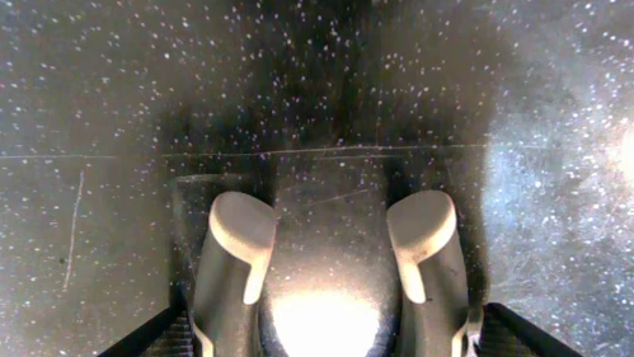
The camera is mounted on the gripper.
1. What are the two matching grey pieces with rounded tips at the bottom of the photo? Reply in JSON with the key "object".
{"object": "gripper fingers"}
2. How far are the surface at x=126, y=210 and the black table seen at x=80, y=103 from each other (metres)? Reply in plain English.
The Euclidean distance from the surface at x=126, y=210 to the black table seen at x=80, y=103 measures 0.022m.
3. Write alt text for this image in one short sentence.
Two grey gripper fingers reach over a dark, speckled, scratched surface with bright glare.
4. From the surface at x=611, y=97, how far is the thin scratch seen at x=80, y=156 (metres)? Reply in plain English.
The vector from the surface at x=611, y=97 to the thin scratch seen at x=80, y=156 has a length of 0.102m.
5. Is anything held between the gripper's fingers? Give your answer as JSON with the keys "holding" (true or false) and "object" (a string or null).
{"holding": false, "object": null}
